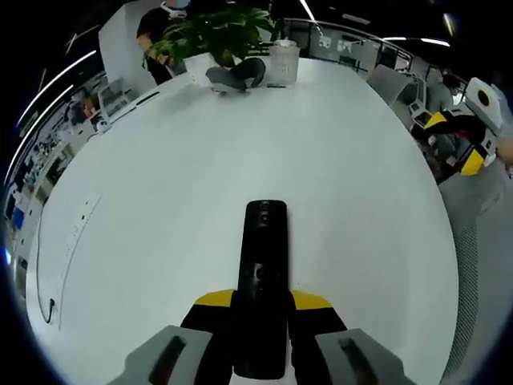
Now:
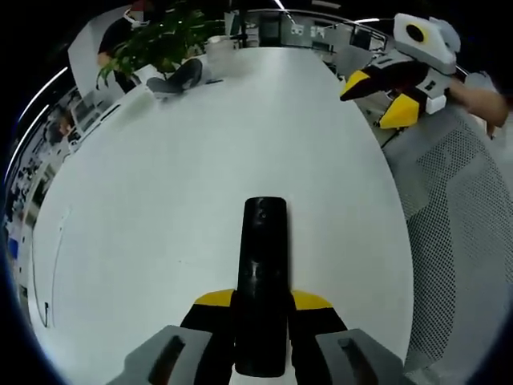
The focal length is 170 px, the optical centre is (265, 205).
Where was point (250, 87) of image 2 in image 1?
[320, 101]
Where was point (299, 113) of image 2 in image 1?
[375, 140]
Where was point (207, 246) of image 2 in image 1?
[331, 269]
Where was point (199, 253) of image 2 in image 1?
[324, 276]
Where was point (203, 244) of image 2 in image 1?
[327, 266]
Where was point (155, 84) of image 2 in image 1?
[218, 74]
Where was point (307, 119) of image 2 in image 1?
[383, 147]
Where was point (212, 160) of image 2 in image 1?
[315, 175]
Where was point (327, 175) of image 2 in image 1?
[409, 206]
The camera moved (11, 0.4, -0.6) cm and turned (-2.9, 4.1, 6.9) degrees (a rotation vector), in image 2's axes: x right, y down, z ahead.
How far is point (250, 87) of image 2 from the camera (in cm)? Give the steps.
In image 1: (320, 101)
Lens distortion: too large to triangulate
Estimated depth ≈ 33.2 cm
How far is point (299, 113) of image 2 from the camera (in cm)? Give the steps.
In image 1: (375, 140)
Lens distortion: too large to triangulate
Estimated depth ≈ 26.0 cm
